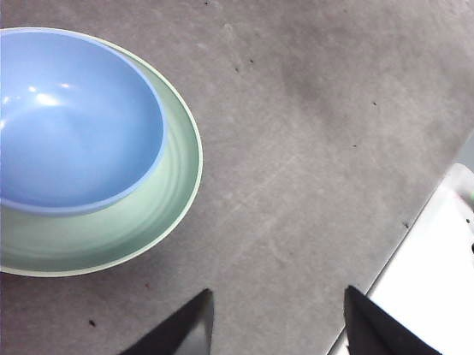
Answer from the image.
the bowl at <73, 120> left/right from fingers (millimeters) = left by 153
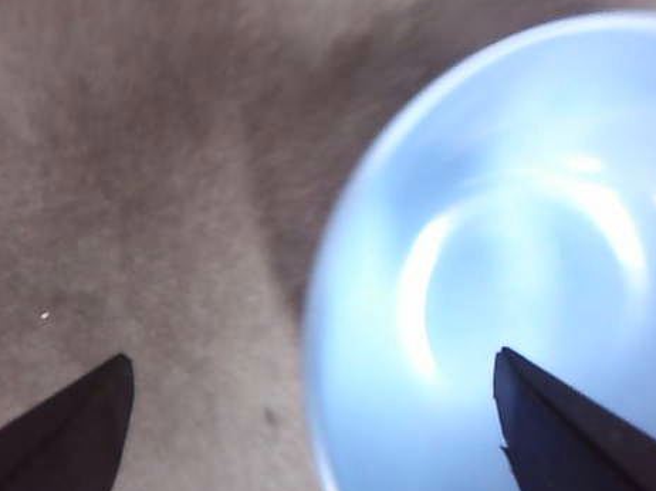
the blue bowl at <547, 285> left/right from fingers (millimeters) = right by 62
